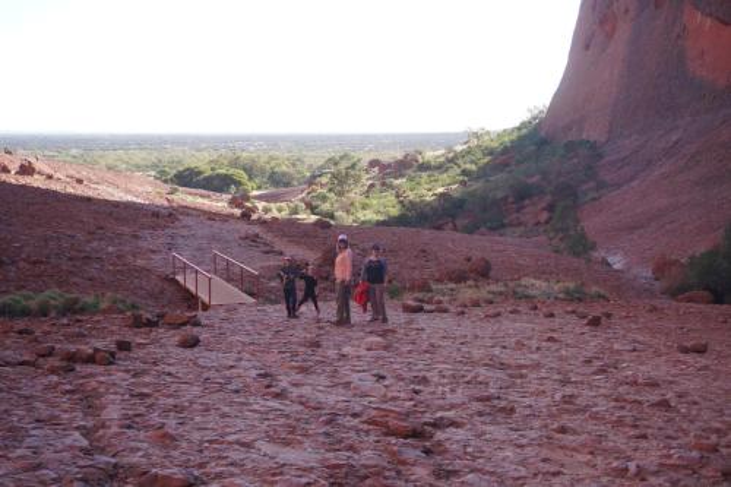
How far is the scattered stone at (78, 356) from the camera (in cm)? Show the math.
Opposite edges: (66, 354), (93, 356)
Physical size ≈ 26.5 cm
Size in the image = √((93 − 66)² + (356 − 354)²) = 27 px
Focal length ≈ 850 px
Depth = focal length × physical size / size in the image = 850 × 26.5 / 27 = 834.3 cm
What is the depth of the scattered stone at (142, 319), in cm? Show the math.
Opposite edges: (129, 320), (159, 320)
Physical size ≈ 38.4 cm
Size in the image = 159 − 129 = 30 px
Depth = focal length × physical size / size in the image = 850 × 38.4 / 30 = 1088.0 cm
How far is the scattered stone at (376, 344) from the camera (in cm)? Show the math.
Opposite edges: (363, 343), (388, 343)
Physical size ≈ 30.4 cm
Size in the image = 388 − 363 = 25 px
Depth = focal length × physical size / size in the image = 850 × 30.4 / 25 = 1033.6 cm
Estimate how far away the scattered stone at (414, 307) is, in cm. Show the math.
Opposite edges: (401, 306), (424, 307)
Physical size ≈ 38.3 cm
Size in the image = √((424 − 401)² + (307 − 306)²) = 23 px
Depth = focal length × physical size / size in the image = 850 × 38.3 / 23 = 1415.4 cm
